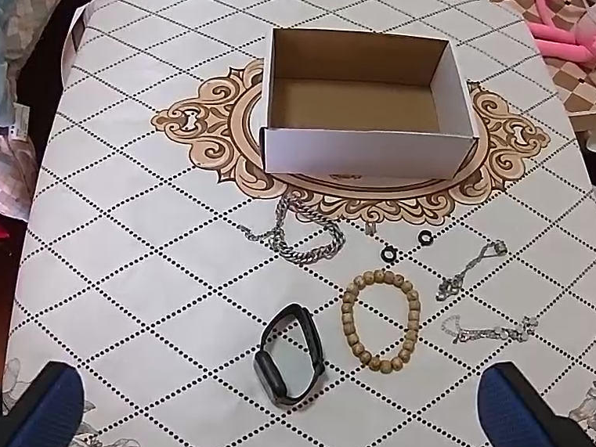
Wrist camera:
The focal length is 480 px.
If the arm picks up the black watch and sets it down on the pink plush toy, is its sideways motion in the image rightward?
Yes.

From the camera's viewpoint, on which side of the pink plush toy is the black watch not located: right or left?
Right.

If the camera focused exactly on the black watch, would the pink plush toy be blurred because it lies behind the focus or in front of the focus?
Behind the focus.

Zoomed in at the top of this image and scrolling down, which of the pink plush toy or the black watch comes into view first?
The pink plush toy.

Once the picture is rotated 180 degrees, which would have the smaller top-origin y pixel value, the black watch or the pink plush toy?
The black watch.

